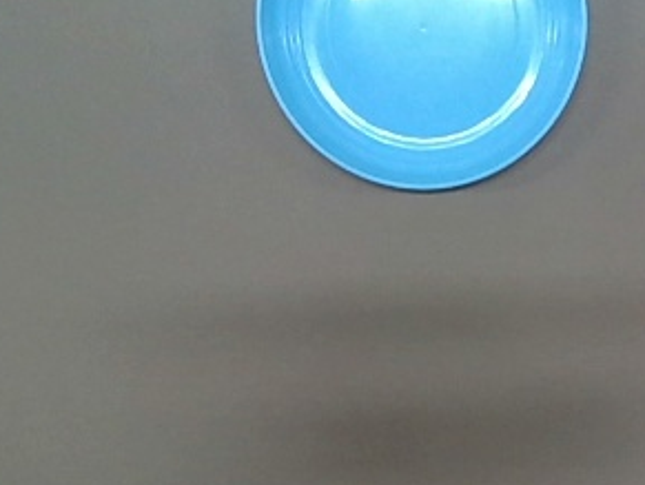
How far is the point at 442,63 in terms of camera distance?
1.770 ft

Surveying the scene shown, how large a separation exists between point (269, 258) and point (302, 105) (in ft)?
0.342

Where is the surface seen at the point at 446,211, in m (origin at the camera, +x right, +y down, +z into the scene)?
(0.082, -0.020, 0.558)

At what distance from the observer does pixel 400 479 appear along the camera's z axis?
23.45 inches

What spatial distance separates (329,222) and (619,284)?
19.7 cm

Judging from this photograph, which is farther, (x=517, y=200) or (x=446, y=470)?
(x=446, y=470)

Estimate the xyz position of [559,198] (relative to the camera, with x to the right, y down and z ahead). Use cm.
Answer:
(15.4, -2.9, 54.5)

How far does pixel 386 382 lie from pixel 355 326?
0.144ft

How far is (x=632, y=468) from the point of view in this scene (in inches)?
22.39

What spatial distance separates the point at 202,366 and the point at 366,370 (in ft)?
0.366

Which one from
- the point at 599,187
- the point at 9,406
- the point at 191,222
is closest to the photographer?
the point at 599,187

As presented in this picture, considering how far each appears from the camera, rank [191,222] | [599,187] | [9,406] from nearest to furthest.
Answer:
[599,187] → [191,222] → [9,406]

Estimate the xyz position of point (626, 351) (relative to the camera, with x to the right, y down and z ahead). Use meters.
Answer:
(0.205, 0.073, 0.555)

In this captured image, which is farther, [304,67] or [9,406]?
[9,406]

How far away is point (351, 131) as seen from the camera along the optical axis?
552 mm

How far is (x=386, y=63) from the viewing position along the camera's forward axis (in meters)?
0.545

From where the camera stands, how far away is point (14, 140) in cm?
59.5

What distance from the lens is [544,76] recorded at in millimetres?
523

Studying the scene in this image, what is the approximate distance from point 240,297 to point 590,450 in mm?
262

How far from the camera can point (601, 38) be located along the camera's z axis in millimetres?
525

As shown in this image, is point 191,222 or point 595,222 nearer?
point 595,222

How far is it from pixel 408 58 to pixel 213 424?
0.281 metres

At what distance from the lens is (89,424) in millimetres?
623
